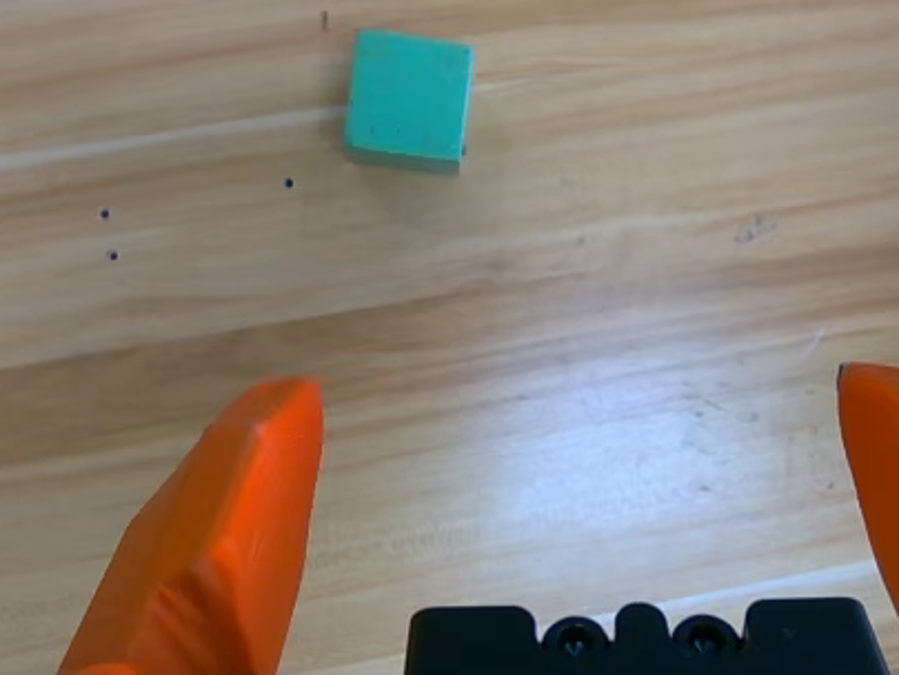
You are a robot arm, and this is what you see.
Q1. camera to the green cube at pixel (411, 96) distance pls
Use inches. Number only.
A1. 11.7

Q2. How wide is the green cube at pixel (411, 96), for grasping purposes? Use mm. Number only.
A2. 42

